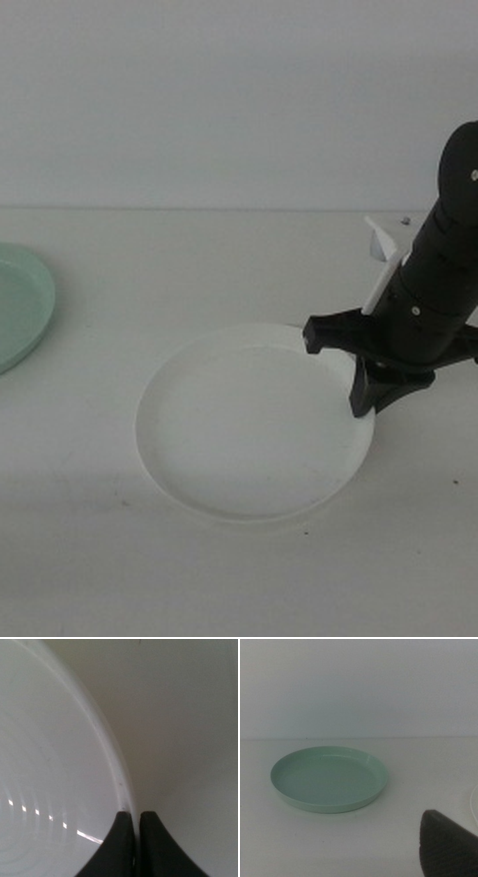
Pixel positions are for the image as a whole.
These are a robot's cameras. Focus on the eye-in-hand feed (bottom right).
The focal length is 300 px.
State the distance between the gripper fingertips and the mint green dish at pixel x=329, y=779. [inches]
14.2
